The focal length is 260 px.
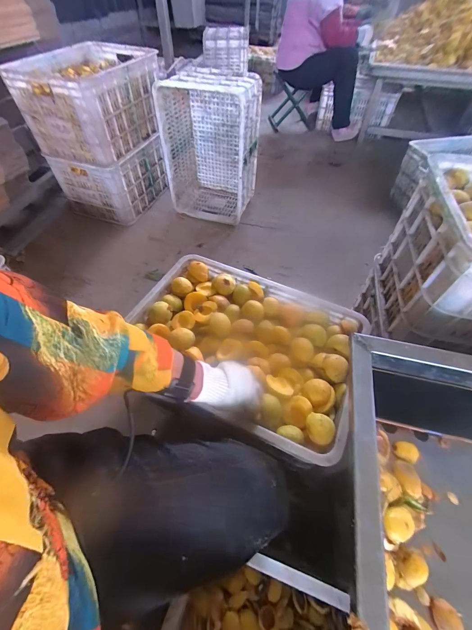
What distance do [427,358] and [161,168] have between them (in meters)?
1.553

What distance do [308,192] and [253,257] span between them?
2.155 ft

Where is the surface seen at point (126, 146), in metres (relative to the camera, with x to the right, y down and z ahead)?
(-0.479, -0.739, 1.136)

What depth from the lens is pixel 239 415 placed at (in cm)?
47.0

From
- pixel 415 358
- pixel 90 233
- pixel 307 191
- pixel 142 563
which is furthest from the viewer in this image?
pixel 307 191

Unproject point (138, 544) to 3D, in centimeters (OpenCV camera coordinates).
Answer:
(-10.6, 25.2, 28.4)

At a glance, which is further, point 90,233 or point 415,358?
point 90,233

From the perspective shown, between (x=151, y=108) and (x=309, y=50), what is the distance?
1507 millimetres

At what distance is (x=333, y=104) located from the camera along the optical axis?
188.2 cm

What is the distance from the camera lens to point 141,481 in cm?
30.8

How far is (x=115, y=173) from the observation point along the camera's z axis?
43.03 inches

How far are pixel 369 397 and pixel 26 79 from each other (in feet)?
4.713

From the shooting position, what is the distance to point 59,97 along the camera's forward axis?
91.4 cm

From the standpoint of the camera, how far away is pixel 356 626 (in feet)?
0.684

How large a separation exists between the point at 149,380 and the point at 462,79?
2.272m

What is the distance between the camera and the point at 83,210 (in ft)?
4.276

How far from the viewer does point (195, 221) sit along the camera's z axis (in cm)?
134.7

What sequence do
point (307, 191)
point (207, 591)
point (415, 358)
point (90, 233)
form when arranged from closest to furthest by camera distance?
point (415, 358), point (207, 591), point (90, 233), point (307, 191)

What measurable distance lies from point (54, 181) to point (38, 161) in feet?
0.328

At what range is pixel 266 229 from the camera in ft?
4.224

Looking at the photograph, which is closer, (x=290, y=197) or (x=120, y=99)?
(x=120, y=99)

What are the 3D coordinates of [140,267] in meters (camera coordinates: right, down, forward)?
(-0.397, -0.195, 1.072)

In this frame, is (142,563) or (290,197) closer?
(142,563)
